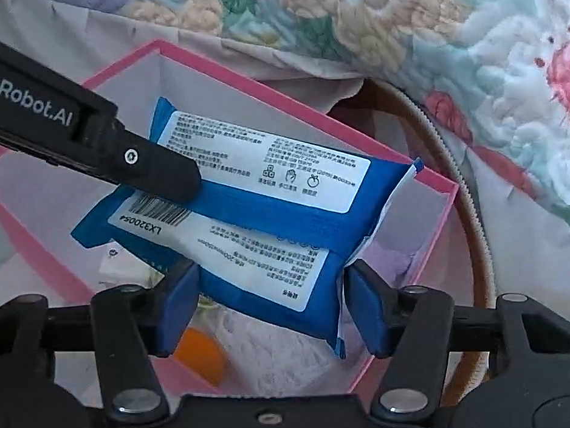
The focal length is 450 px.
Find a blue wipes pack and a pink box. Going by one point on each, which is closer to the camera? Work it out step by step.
Blue wipes pack: at (272, 227), depth: about 14.4 cm
Pink box: at (36, 200), depth: about 34.2 cm
Comparison: 14.4 < 34.2
Answer: blue wipes pack
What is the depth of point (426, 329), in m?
0.08
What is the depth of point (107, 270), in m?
0.33
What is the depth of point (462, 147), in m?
0.30
